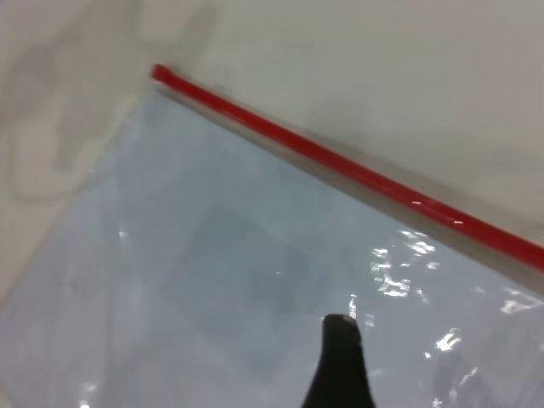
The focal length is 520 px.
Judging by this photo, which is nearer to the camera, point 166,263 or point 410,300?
point 410,300

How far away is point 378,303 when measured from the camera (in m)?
0.23

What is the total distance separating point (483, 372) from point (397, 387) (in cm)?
3.5

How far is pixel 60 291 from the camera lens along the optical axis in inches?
12.69

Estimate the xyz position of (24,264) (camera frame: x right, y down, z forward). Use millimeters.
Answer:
(-160, 37, 344)

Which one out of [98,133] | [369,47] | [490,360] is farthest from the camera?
[98,133]

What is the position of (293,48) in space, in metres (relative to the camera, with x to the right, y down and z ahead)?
(0.015, -0.091, 0.294)

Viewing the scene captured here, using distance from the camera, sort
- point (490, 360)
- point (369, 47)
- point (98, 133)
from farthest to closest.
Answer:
point (98, 133)
point (369, 47)
point (490, 360)

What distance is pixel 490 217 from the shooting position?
22.0cm

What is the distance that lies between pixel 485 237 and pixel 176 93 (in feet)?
0.66

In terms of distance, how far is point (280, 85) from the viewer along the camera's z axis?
0.29 meters

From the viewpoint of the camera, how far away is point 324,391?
0.300 feet

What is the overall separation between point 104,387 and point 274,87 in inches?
7.49

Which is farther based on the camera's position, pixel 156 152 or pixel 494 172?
pixel 156 152

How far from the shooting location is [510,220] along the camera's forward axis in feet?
0.71

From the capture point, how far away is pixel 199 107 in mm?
314

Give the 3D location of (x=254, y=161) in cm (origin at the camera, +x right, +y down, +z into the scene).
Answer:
(-0.7, -2.6, 28.4)

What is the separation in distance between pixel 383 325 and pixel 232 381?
7.9 centimetres

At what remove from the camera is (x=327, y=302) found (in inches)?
9.53

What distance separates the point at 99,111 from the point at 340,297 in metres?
0.21

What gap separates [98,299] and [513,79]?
24.8cm

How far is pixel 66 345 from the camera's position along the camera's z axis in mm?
308
